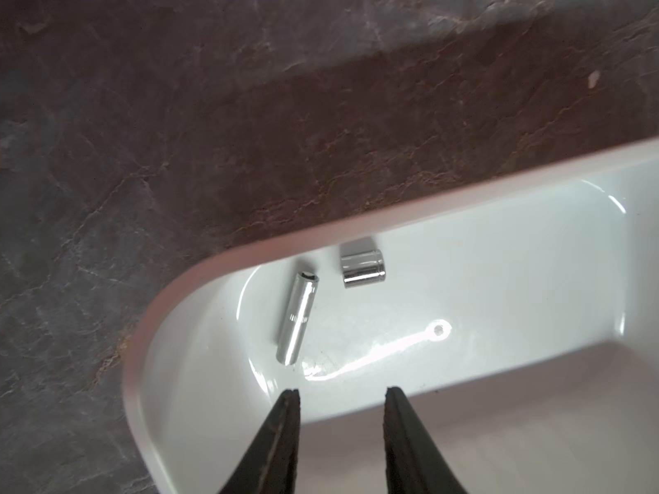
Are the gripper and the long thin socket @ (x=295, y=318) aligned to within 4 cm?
Yes
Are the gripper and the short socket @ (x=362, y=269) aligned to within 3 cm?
Yes
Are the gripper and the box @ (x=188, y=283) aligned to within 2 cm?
No
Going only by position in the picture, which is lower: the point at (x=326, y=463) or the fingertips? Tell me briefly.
The point at (x=326, y=463) is lower in the picture.
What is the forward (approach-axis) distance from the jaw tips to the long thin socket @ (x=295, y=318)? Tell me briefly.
Roughly 5.1 cm.
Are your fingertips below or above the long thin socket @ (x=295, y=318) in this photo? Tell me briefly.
The fingertips appear below the long thin socket @ (x=295, y=318) in the photo.
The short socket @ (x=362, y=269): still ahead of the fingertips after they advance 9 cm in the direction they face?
No
